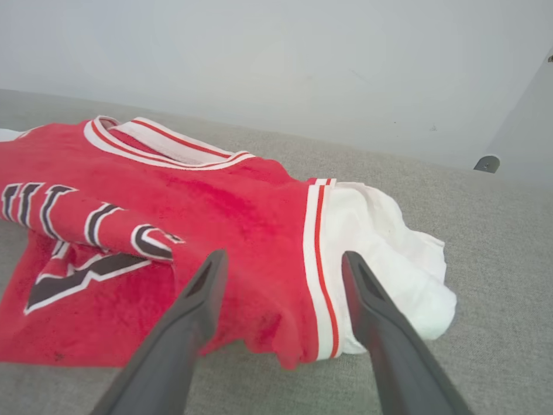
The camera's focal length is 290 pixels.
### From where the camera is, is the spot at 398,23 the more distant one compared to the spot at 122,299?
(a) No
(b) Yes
b

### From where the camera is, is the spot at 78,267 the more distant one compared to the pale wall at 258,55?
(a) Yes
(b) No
b

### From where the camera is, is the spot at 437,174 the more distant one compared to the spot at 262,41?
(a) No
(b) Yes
a

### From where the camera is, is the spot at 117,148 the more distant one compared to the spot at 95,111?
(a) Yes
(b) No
b

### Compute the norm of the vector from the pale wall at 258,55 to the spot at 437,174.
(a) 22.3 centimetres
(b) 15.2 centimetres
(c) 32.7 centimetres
c

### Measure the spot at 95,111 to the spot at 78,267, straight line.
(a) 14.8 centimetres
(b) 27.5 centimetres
b

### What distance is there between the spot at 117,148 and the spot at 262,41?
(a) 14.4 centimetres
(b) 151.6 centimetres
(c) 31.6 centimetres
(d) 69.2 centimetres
c

